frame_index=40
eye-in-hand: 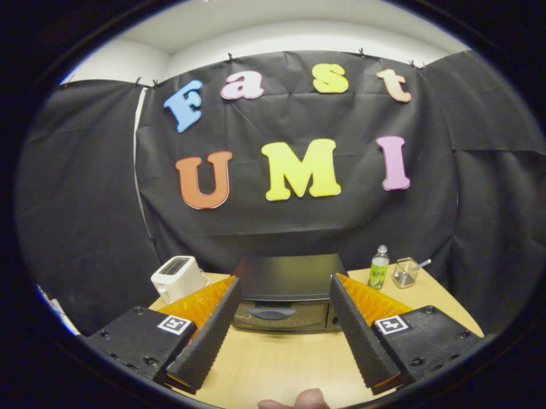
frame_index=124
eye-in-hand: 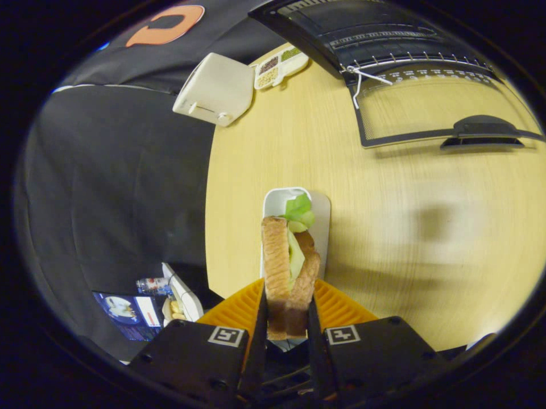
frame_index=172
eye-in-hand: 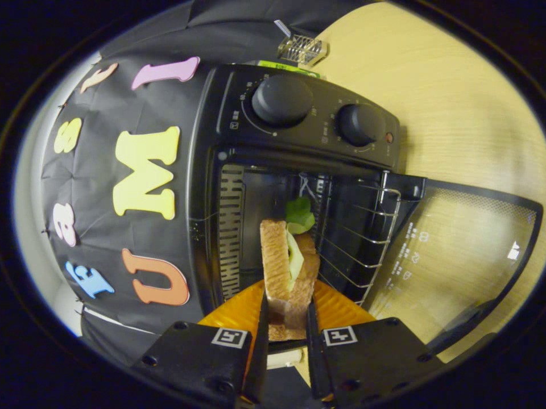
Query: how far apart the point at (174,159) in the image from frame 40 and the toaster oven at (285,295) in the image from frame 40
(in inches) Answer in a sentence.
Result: The straight-line distance between the point at (174,159) in the image from frame 40 and the toaster oven at (285,295) in the image from frame 40 is 35.6 inches.
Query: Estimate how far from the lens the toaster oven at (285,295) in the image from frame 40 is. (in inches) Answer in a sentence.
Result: Along the camera's viewing axis, the toaster oven at (285,295) in the image from frame 40 is 15.2 inches out.
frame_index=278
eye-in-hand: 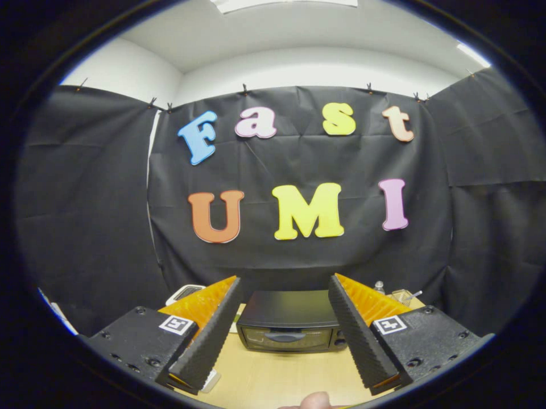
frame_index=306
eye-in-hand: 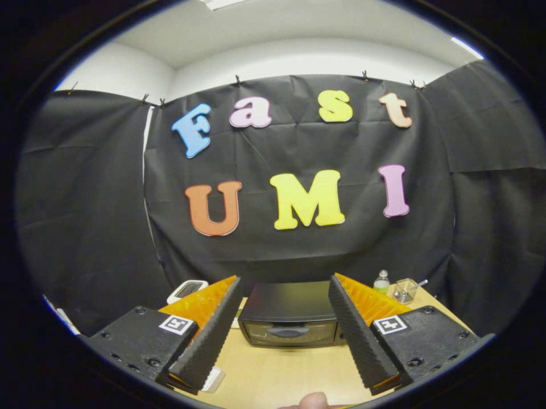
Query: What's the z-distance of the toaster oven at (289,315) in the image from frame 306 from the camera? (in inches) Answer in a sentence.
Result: From the lens, the toaster oven at (289,315) in the image from frame 306 is about 16.5 inches away.
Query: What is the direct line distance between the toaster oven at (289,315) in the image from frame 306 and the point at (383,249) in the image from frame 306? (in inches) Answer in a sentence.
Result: The 3D distance between the toaster oven at (289,315) in the image from frame 306 and the point at (383,249) in the image from frame 306 comes to 26.5 inches.
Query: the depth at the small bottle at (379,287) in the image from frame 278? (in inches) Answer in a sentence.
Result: In camera coordinates, the small bottle at (379,287) in the image from frame 278 has a depth of 20.8 inches.
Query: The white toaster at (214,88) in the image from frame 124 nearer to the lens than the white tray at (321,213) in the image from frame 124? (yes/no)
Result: No
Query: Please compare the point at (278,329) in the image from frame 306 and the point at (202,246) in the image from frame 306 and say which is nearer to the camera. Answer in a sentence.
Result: Checking the point at (278,329) in the image from frame 306 against the point at (202,246) in the image from frame 306, the one with less depth is the point at (278,329) in the image from frame 306.
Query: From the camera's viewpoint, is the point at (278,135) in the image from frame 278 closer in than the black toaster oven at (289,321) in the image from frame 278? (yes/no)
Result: No
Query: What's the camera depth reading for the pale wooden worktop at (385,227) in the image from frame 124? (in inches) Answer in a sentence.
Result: The pale wooden worktop at (385,227) in the image from frame 124 is at a depth of 6.8 inches.
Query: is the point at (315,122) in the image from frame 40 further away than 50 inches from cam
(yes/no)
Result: No
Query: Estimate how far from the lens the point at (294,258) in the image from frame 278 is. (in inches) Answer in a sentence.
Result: The camera is separated from the point at (294,258) in the image from frame 278 by 34.4 inches.
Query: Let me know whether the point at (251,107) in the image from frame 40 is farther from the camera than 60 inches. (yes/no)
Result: No
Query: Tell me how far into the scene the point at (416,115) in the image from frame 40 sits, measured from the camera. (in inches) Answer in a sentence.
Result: Seen from the camera, the point at (416,115) in the image from frame 40 lies at a depth of 25.8 inches.
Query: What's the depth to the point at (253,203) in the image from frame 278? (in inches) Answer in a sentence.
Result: The range from the camera to the point at (253,203) in the image from frame 278 is 36.3 inches.
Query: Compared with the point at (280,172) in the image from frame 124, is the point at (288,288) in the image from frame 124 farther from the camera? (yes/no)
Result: No
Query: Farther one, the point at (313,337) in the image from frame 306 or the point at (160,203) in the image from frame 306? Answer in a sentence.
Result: Between the point at (313,337) in the image from frame 306 and the point at (160,203) in the image from frame 306, the greater distance from the camera belongs to the point at (160,203) in the image from frame 306.
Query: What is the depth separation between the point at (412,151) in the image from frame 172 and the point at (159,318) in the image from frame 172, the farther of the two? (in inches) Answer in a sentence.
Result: From the viewpoint, the point at (159,318) in the image from frame 172 is farther than the point at (412,151) in the image from frame 172 by approximately 16.0 inches.
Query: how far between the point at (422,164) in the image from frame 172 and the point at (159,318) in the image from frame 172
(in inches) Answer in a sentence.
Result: Taking depth into account, the point at (422,164) in the image from frame 172 and the point at (159,318) in the image from frame 172 are 41.0 inches apart.
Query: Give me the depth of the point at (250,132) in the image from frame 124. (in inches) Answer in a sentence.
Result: Relative to the camera, the point at (250,132) in the image from frame 124 sits at a depth of 14.3 inches.
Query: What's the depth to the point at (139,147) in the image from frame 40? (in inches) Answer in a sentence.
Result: Seen from the camera, the point at (139,147) in the image from frame 40 lies at a depth of 32.1 inches.
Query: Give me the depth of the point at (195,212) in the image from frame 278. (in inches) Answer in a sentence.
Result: Relative to the camera, the point at (195,212) in the image from frame 278 sits at a depth of 36.8 inches.
